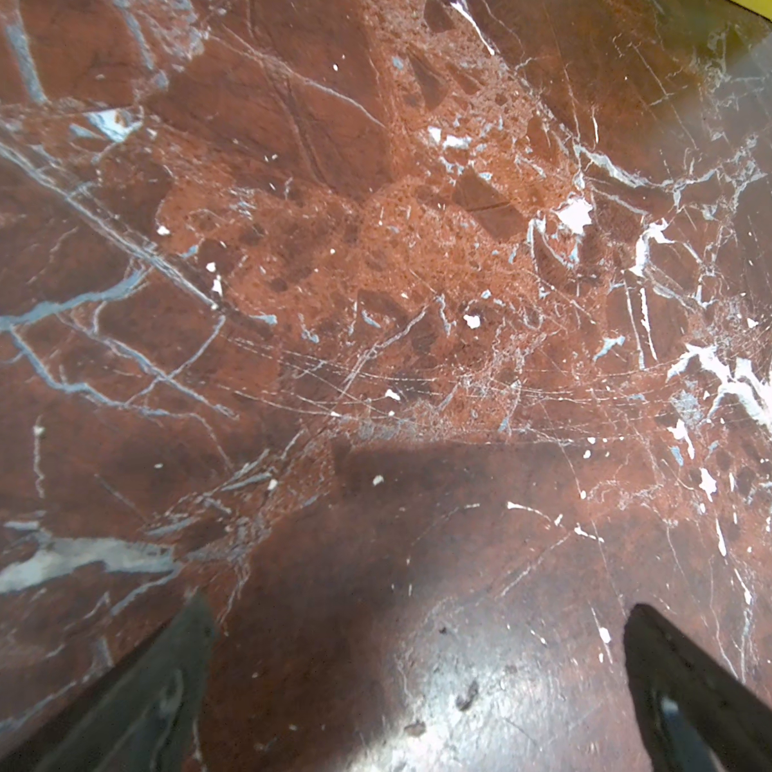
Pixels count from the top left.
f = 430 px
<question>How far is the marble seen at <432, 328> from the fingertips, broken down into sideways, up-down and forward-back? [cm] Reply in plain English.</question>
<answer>The displacement from the fingertips to the marble seen at <432, 328> in the end-effector frame is 0.7 cm right, 3.6 cm up and 8.2 cm forward.</answer>
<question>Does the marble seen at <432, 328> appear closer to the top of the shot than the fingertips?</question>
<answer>Yes.</answer>
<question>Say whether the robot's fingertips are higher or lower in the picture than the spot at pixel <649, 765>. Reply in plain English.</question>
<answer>The robot's fingertips are higher in the picture.</answer>
